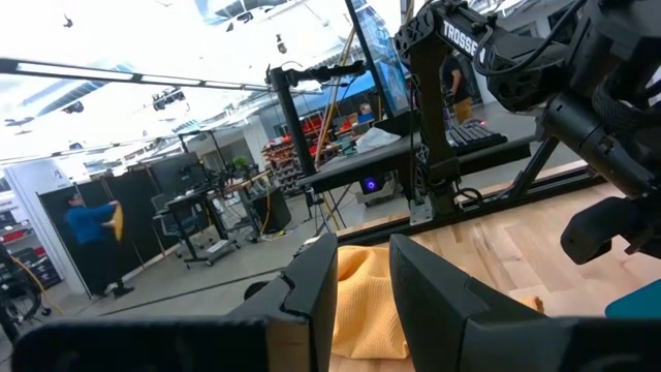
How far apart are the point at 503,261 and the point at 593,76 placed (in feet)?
1.12

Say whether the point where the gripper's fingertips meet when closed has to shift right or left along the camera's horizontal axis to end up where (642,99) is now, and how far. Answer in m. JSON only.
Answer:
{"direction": "right", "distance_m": 0.244}

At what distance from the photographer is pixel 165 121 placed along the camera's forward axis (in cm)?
500.5

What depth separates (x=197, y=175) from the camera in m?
4.68

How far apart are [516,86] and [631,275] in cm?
29.0

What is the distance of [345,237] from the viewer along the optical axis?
87.8cm

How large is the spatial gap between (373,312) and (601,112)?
32.9 cm

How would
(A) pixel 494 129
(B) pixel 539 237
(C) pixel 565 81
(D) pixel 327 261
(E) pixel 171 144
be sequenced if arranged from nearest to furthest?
1. (D) pixel 327 261
2. (C) pixel 565 81
3. (B) pixel 539 237
4. (A) pixel 494 129
5. (E) pixel 171 144

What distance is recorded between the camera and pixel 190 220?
4381 millimetres

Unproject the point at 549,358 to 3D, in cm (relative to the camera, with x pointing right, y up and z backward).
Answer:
(2.5, -1.9, -3.8)

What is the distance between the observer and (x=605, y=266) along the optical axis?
1.468ft

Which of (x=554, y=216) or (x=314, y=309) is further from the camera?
(x=554, y=216)

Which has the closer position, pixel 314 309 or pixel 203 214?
pixel 314 309

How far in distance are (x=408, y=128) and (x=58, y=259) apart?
483.9 cm

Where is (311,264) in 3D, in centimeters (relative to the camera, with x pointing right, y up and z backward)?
(-0.5, -1.8, -8.1)

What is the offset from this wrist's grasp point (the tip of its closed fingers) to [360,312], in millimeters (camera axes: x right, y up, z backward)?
(27, -145, -334)

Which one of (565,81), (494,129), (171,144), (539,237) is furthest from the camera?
(171,144)

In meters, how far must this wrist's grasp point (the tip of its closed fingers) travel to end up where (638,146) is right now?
0.29

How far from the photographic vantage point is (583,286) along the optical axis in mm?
425

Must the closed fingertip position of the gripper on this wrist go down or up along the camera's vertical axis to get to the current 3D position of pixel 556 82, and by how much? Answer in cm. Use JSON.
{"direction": "up", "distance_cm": 12.3}

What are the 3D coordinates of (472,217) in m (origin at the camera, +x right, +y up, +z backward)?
(0.312, -0.064, -0.748)

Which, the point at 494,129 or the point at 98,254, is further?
the point at 98,254

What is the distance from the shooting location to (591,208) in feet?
0.90

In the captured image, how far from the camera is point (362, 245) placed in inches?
32.89

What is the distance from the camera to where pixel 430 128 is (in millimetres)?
638

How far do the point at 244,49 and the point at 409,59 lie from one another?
4.72 m

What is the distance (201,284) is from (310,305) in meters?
3.85
